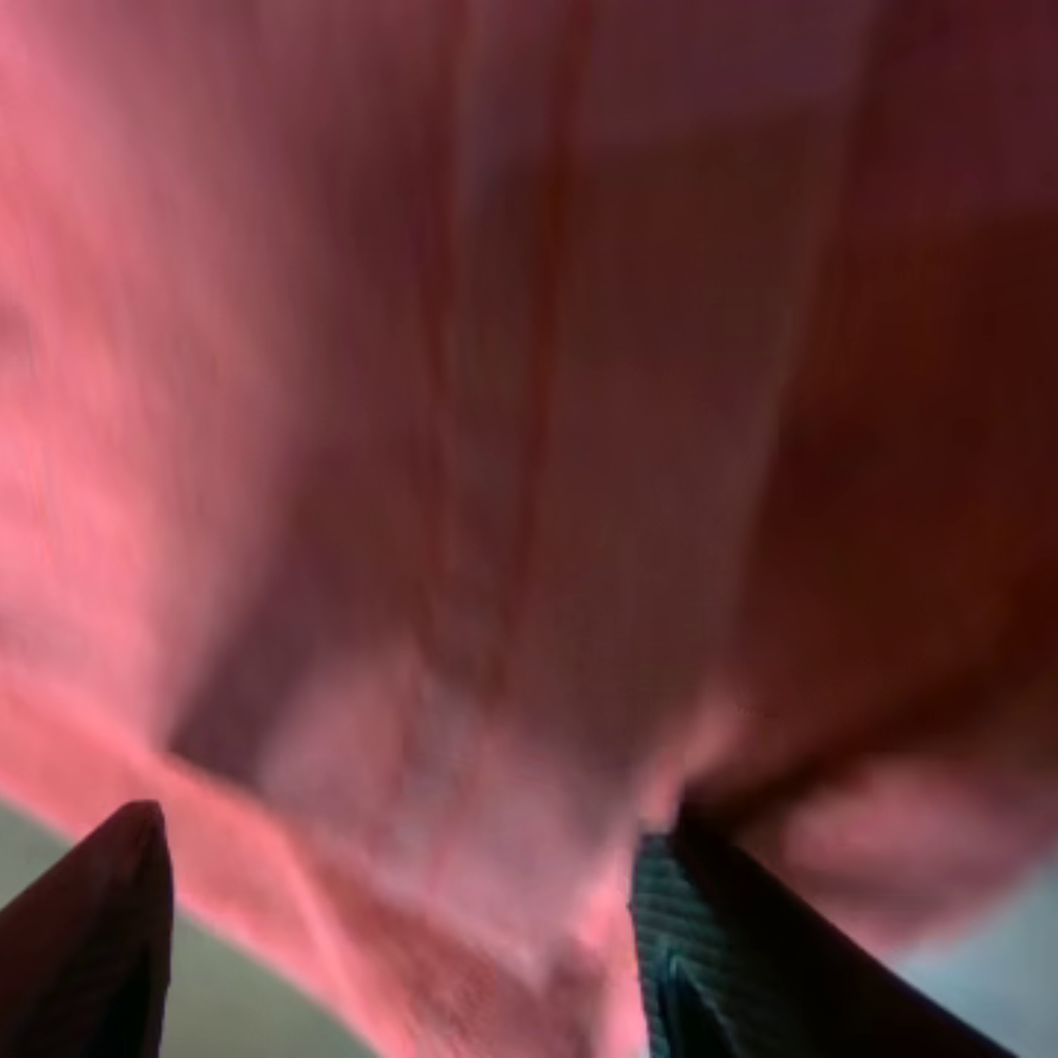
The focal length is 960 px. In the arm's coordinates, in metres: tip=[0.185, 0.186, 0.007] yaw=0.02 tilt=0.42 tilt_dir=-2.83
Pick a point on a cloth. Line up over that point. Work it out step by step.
Cloth: pixel (392, 427)
Where the gripper would land: (444, 778)
Offset right in the picture ~ -0.005 m
Offset up in the picture ~ 0.042 m
Picture right, in the arm's axes = (cos(yaw), sin(yaw)) = (cos(0.02), sin(0.02)) = (1.000, 0.020)
Picture up, in the arm's axes = (-sin(yaw), cos(yaw)) = (-0.020, 1.000)
Move = offset right * picture right + offset up * picture up = -0.005 * (1.000, 0.020) + 0.042 * (-0.020, 1.000) = (-0.006, 0.042) m
Target = tip + move = (0.185, 0.186) + (-0.006, 0.042) = (0.179, 0.228) m
Distance to move = sqrt((-0.006)**2 + 0.042**2) = 0.042 m
Lined up already (within 0.02 m)? 0.042 >= 0.02, so no
